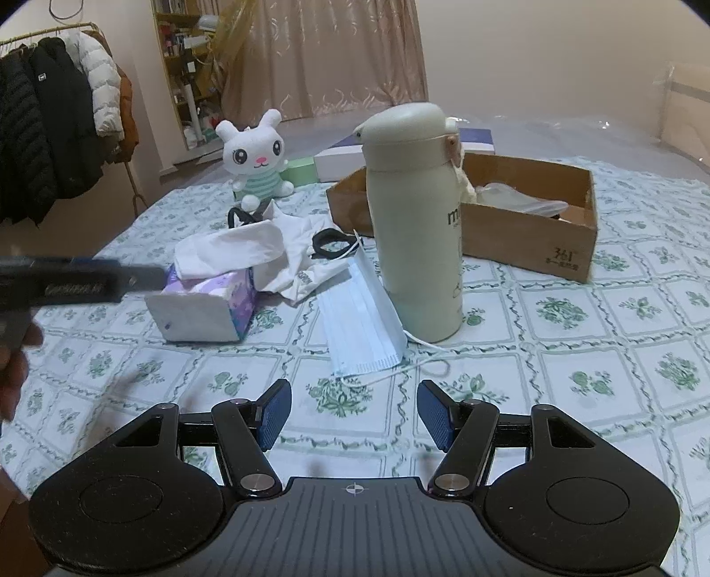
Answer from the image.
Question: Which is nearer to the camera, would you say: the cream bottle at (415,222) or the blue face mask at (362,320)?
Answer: The cream bottle

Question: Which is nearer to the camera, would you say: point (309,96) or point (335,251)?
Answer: Point (335,251)

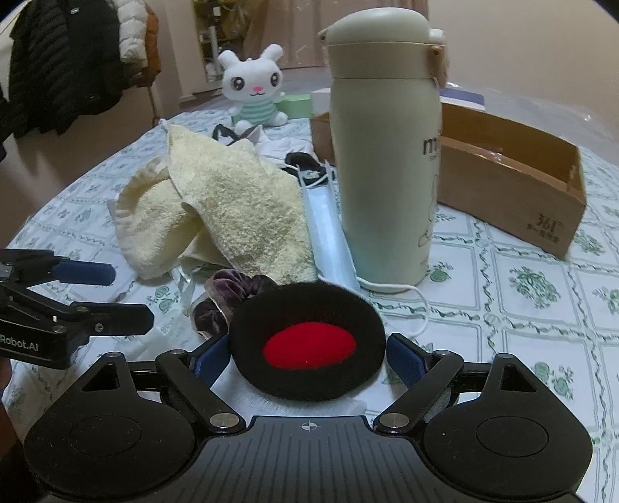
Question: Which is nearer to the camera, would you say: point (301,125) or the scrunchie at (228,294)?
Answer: The scrunchie at (228,294)

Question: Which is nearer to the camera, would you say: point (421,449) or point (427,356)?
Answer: Point (421,449)

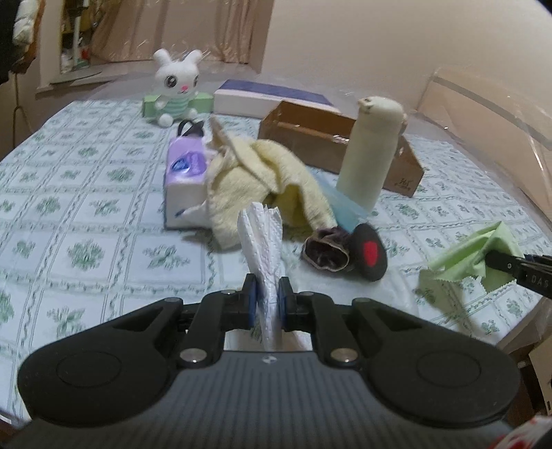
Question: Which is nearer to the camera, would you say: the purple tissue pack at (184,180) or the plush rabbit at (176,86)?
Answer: The purple tissue pack

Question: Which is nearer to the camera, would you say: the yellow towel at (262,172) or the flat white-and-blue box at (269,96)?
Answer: The yellow towel

